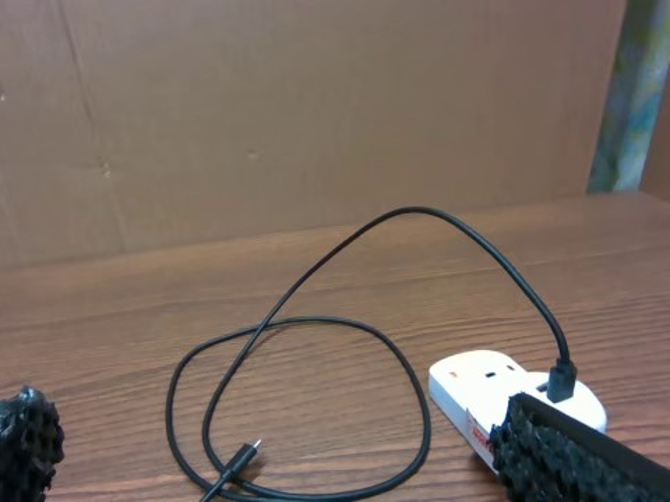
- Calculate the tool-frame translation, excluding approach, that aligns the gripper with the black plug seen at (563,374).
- right by 5.7in, down by 3.4in
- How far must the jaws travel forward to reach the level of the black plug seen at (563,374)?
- 4.6in
